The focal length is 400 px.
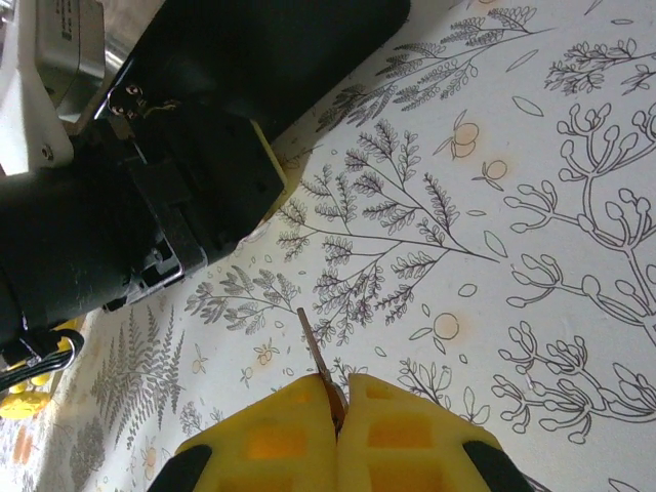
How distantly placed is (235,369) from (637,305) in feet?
0.567

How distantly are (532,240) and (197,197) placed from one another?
0.401 feet

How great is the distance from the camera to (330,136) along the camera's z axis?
7.89 inches

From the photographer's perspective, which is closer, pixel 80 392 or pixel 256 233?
pixel 256 233

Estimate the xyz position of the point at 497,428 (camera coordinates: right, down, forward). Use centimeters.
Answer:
(4.8, 5.2, 11.3)

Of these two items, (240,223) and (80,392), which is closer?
(240,223)

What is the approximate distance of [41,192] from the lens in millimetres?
132

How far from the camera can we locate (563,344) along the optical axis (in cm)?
10.7

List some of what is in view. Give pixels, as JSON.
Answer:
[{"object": "thin key blade", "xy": [313, 342]}]

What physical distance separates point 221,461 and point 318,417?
0.72 inches

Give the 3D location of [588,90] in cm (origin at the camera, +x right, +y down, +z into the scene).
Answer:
(7.8, -4.7, 11.9)

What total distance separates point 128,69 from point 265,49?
0.058 m

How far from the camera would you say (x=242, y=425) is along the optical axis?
0.230 feet

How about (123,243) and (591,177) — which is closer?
(591,177)

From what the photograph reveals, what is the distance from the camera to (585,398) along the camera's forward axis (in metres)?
0.101

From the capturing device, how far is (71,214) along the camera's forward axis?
13.4 centimetres

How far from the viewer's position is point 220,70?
178mm

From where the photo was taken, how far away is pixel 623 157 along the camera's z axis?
0.356 feet
